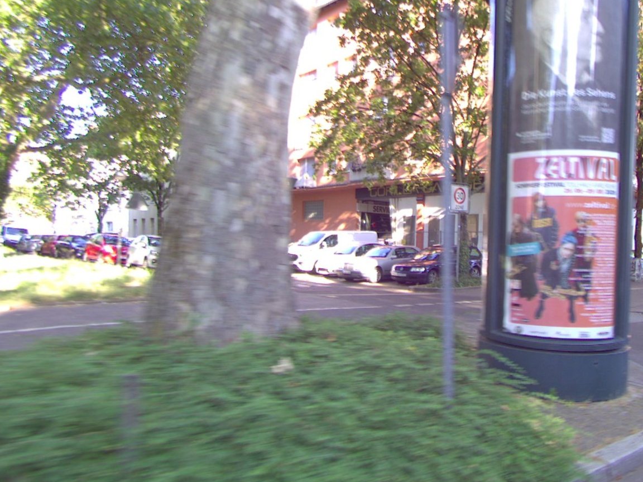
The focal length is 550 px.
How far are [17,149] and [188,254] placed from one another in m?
25.1

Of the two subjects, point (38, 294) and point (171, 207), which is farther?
point (38, 294)

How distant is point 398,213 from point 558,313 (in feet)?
85.3

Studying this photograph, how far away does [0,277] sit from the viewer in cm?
1402

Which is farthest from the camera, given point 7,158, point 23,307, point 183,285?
point 7,158

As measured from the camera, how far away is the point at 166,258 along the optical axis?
4.32 m

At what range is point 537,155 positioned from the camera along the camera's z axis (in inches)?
200

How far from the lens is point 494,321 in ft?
17.6

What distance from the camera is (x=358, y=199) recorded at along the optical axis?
3351 cm

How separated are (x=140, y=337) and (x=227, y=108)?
70.0 inches

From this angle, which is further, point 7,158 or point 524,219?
point 7,158

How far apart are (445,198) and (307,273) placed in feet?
72.9

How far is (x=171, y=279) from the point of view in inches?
165

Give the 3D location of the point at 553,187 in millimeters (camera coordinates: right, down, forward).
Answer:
(2183, -488, 5005)

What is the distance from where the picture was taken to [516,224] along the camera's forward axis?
519cm

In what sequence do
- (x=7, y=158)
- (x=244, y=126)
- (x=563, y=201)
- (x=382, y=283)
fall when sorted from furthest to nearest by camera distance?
(x=7, y=158) > (x=382, y=283) > (x=563, y=201) > (x=244, y=126)

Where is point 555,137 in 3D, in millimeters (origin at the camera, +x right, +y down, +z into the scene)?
(2178, -934, 4970)

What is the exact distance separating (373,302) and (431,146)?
820 centimetres

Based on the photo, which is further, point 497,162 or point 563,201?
point 497,162

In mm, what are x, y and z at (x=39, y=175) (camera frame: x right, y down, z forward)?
(-16193, -3641, 34399)

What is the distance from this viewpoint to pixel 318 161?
19865 mm

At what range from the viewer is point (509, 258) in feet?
17.1

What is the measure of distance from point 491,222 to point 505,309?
33.9 inches
